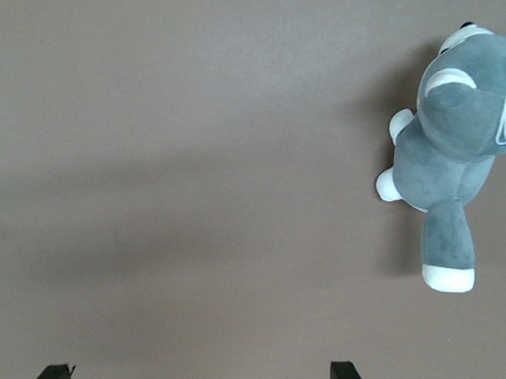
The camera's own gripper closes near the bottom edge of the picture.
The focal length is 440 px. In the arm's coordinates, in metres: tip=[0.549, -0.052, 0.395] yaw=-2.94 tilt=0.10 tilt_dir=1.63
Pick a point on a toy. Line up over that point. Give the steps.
Toy: at (490, 89)
Spot straight below the gripper: (222, 189)
Error right in the picture ~ 0.238 m
Error up in the picture ~ 0.111 m
Picture right, in the arm's axes = (cos(yaw), sin(yaw)) = (cos(-2.94), sin(-2.94)) = (-0.980, -0.200)
Picture up, in the arm's axes = (-sin(yaw), cos(yaw)) = (0.200, -0.980)
Move = error right * picture right + error up * picture up = 0.238 * (-0.980, -0.200) + 0.111 * (0.200, -0.980) = (-0.211, -0.156) m
New position = tip + move = (0.549, -0.052) + (-0.211, -0.156) = (0.338, -0.208) m
Length of the move = sqrt((-0.211)**2 + (-0.156)**2) = 0.262 m
Lined up before moving (within 0.02 m)? 0.262 >= 0.02, so no
